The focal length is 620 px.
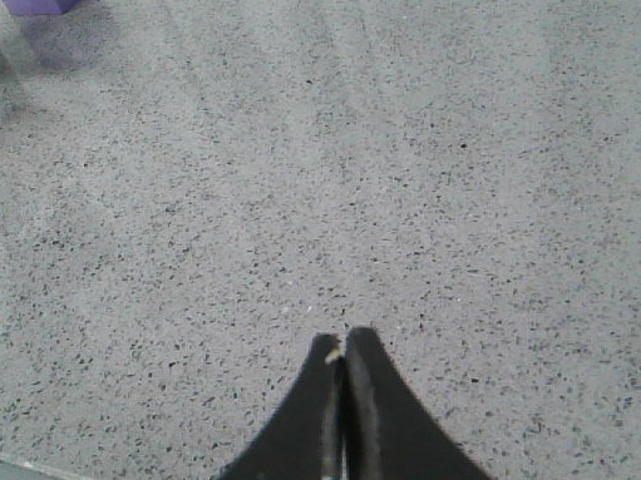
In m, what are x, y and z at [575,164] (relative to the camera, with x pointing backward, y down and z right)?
(-0.315, -0.039, 0.132)

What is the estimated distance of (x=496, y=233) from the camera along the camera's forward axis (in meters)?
0.294

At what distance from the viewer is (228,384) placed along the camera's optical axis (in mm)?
267

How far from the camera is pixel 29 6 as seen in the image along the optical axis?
1.868 ft

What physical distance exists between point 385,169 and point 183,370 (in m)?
0.149

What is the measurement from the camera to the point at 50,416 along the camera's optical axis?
27.3 cm

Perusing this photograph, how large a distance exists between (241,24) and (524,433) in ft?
1.252

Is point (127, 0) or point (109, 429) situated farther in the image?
point (127, 0)

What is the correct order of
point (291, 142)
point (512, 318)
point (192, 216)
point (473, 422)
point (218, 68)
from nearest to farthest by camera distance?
point (473, 422), point (512, 318), point (192, 216), point (291, 142), point (218, 68)

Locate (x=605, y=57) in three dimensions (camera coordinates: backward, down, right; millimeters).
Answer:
(-372, -113, 175)

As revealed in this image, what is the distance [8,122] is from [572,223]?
0.384 meters

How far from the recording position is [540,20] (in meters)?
0.414

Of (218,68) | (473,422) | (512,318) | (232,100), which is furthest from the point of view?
(218,68)

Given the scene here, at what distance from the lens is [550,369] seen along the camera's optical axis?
24.3 centimetres

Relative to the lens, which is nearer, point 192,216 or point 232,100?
point 192,216

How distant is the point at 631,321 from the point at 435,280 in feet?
0.267

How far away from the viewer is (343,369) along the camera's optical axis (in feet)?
0.321

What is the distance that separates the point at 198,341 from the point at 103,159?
16.8cm

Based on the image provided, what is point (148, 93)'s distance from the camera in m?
0.440

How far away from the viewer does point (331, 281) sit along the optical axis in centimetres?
29.3

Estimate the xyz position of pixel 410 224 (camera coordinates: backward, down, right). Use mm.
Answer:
(-309, -8, 45)

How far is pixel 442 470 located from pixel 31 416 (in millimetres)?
251

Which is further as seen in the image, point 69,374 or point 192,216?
point 192,216
